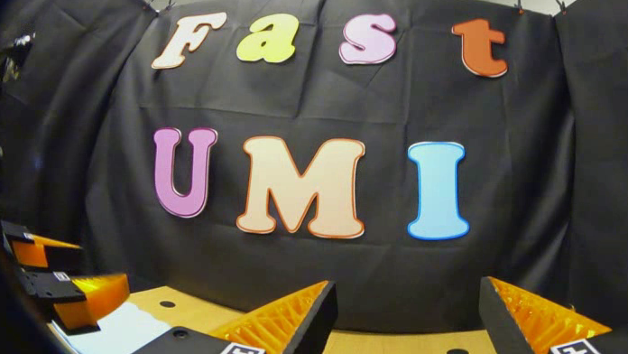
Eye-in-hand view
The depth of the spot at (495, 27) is 74.5 cm.
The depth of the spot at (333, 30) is 85.5 cm.
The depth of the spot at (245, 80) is 87.8 cm.
